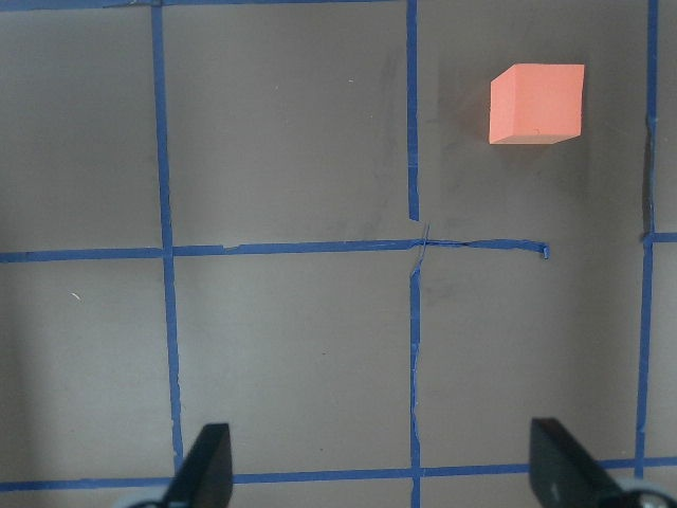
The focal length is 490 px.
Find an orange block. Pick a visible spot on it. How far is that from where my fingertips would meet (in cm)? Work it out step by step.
Where the fingertips would meet: pixel (377, 432), depth ≈ 16.0 cm
Orange block: pixel (536, 97), depth ≈ 41.8 cm
Ahead = object depth - fingertip depth = 41.8 - 16.0 = 25.8 cm
Right of the fingertips ≈ 15.6 cm
Down from the fingertips ≈ -19.2 cm
Distance = sqrt(ahead^2 + right^2 + down^2) = sqrt(25.8^2 + 15.6^2 + (-19.2)^2) = 35.7 cm
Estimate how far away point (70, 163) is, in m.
0.471
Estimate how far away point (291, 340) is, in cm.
49.2
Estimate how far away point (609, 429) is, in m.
0.508
